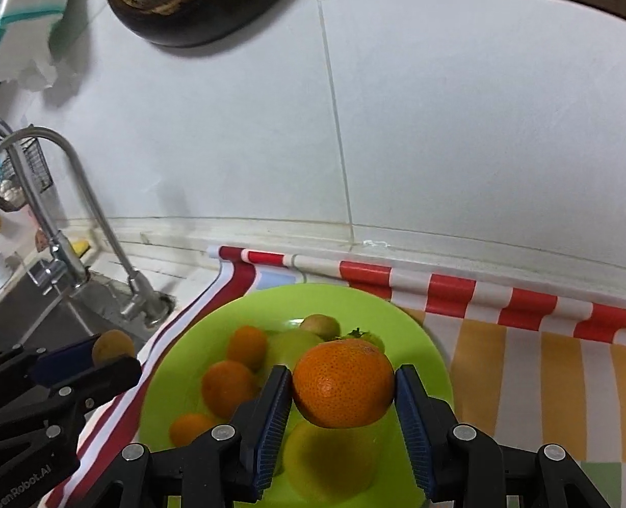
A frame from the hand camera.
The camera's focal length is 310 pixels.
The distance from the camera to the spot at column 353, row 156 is 225 mm.
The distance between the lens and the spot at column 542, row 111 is 142 mm.
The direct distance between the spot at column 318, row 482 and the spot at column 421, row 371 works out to 100 mm.
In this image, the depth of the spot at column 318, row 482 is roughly 121 mm.
